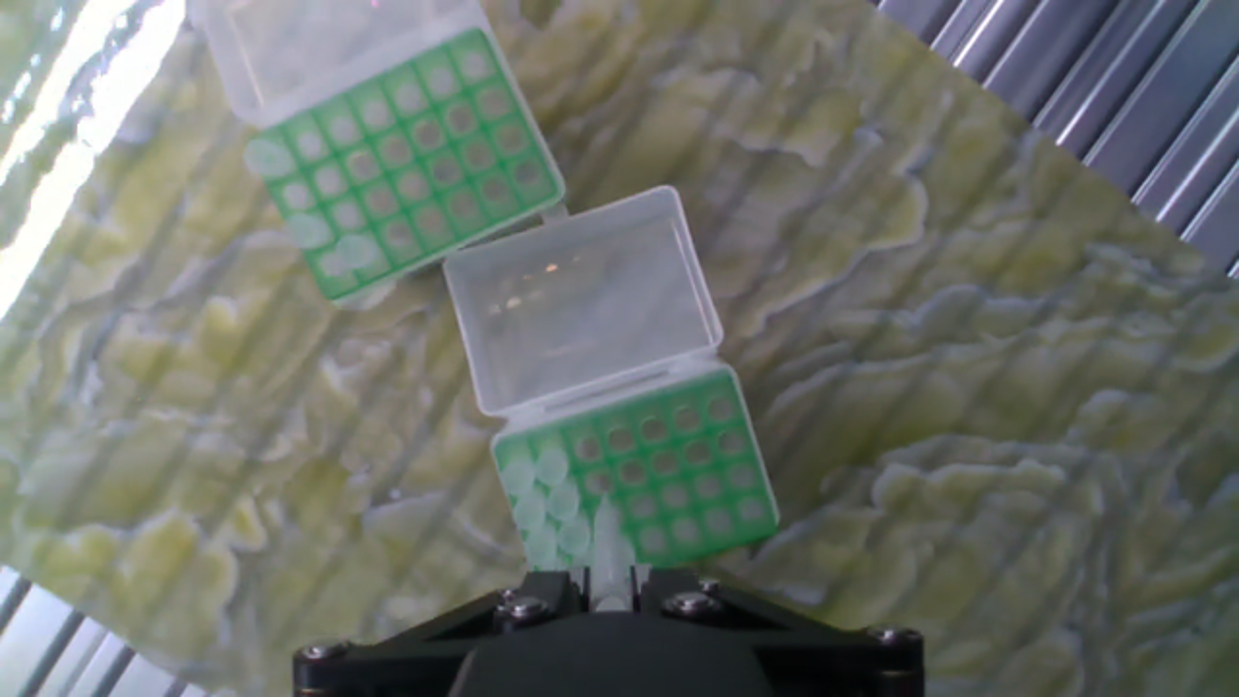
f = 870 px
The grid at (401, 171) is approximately 8.3 centimetres in width.
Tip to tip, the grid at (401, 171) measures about 12.1 centimetres.
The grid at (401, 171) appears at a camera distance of 40.2 centimetres.
